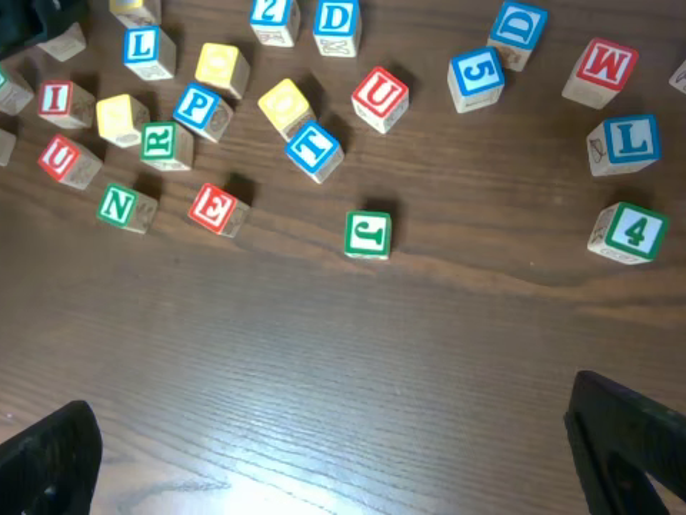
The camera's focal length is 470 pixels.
Given the point at (140,50) and the point at (628,422), the farther one from the lens is the point at (140,50).
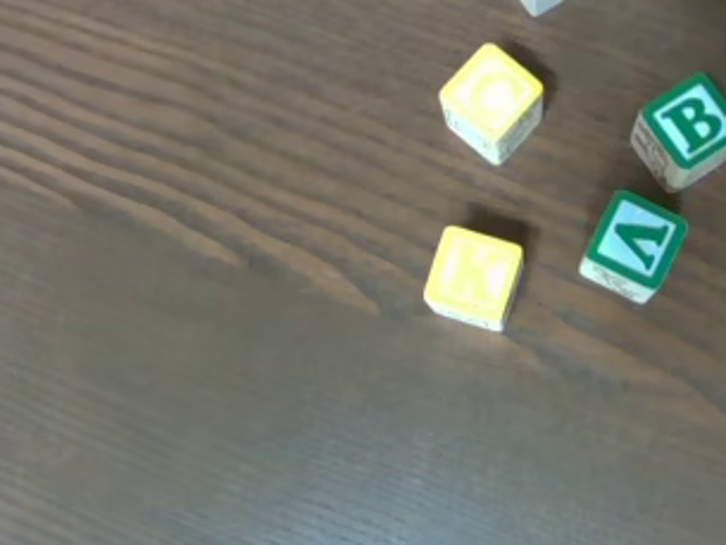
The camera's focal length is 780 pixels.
Given the point at (251,372) and the point at (44,29), the farther one from the lens is the point at (44,29).
